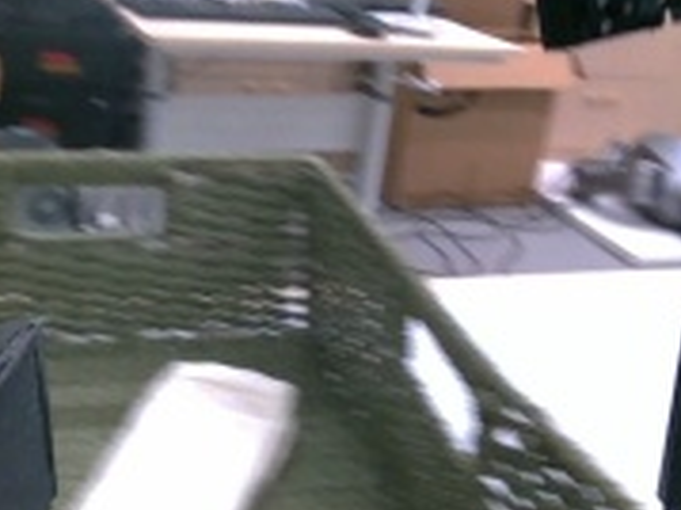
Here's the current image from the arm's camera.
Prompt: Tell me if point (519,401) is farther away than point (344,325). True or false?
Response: false

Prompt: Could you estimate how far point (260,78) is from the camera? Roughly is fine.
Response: 2.52 meters

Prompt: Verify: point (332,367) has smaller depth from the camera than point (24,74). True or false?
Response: true

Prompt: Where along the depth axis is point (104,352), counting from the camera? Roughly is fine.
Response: 0.47 meters

